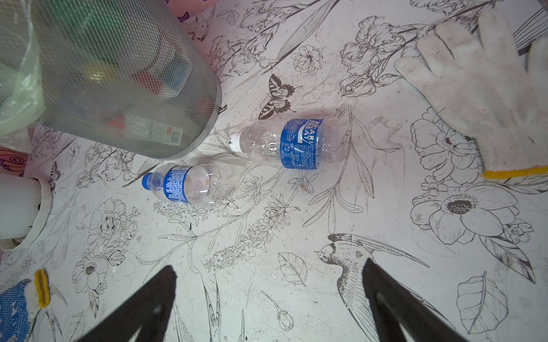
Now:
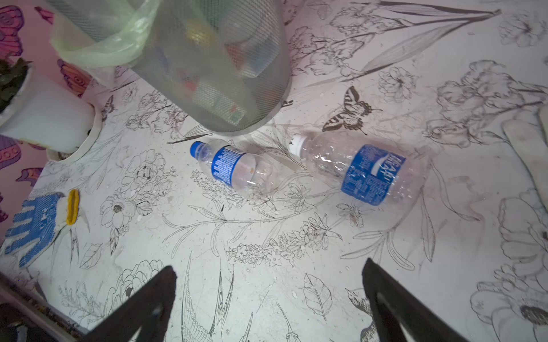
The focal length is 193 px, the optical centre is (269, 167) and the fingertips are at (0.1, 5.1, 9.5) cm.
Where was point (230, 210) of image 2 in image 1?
[198, 225]
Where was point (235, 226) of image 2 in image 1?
[206, 237]
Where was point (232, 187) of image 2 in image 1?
[191, 203]
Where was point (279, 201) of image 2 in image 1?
[239, 198]
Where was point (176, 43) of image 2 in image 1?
[78, 88]
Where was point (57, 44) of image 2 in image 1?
out of view
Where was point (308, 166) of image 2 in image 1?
[253, 157]
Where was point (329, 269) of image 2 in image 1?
[297, 240]
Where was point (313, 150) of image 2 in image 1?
[249, 141]
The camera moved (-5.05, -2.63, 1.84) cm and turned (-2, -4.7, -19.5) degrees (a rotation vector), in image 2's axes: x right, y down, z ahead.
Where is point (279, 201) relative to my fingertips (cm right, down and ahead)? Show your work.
Match in image 1: (239, 198)
Lens distortion: small
Corrected for the turn = (239, 198) rotated by (2, 4.7, 19.5) degrees = (248, 182)
Disparity in x = 248 - 279 = -31 px
Pixels from centre = 248 - 269 = -21 px
Depth = (focal length · move right - pixels from centre · move ahead) / disparity = (193 · (-5.05) - (-21) · 1.84) / (-31) = (-974.65 - (-38.64)) / (-31) = -936.01 / (-31) = 30.2 cm
Right of the camera ≈ 1.7 cm
Down from the camera ≈ 4.9 cm
From the fingertips = (right, down, depth) - fingertips = (1.7, 4.9, 30.2) - (0.1, 5.1, 9.5) = (1.6, -0.2, 20.7) cm
Would the fingertips close on that exact spot? no
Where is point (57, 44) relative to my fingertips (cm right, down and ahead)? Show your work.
Match in image 1: out of view, so can't triangulate
Depth ≈ 17.7 cm
Right of the camera ≈ -19.5 cm
Down from the camera ≈ -10.6 cm
From the fingertips = (right, down, depth) - fingertips = (-19.5, -10.6, 17.7) - (0.1, 5.1, 9.5) = (-19.6, -15.7, 8.2) cm
Would the fingertips close on that exact spot? no
